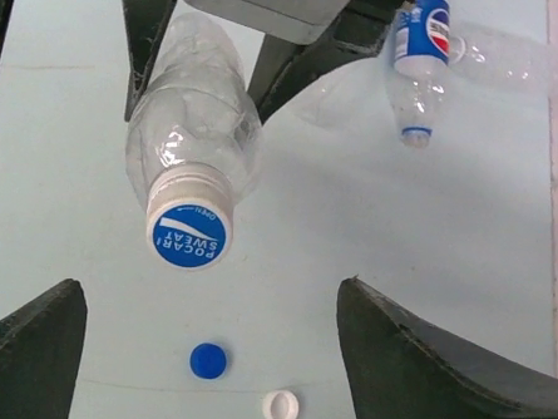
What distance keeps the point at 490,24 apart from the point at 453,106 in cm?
16.0

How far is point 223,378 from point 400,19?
0.439m

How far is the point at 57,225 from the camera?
1.356ft

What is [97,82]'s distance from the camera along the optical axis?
45.2 cm

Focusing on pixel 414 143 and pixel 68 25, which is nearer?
pixel 68 25

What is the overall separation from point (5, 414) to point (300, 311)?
0.446m

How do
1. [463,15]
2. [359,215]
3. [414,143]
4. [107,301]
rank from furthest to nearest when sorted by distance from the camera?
[463,15] > [414,143] > [359,215] > [107,301]

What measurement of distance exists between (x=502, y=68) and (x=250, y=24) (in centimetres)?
68.6

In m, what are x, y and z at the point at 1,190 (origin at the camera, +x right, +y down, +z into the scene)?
(-0.215, -0.015, 0.394)

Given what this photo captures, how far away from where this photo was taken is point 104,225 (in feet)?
1.424

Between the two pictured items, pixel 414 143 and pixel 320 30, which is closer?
pixel 320 30

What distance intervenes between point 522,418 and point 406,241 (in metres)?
0.569

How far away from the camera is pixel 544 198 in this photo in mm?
774

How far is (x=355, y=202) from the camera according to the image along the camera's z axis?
1.927ft

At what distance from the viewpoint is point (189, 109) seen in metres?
0.211

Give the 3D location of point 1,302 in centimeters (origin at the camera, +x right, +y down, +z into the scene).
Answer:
(-20.8, 7.0, 38.1)

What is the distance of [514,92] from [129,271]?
23.09 inches

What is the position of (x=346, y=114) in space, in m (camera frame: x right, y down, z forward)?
(0.071, -0.102, 0.601)

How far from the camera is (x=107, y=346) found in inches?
16.45

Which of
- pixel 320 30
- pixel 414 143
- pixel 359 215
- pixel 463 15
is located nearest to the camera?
pixel 320 30

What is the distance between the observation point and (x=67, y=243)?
1.361 ft

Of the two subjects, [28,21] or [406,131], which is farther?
[406,131]

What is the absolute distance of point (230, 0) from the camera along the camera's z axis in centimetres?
13.9
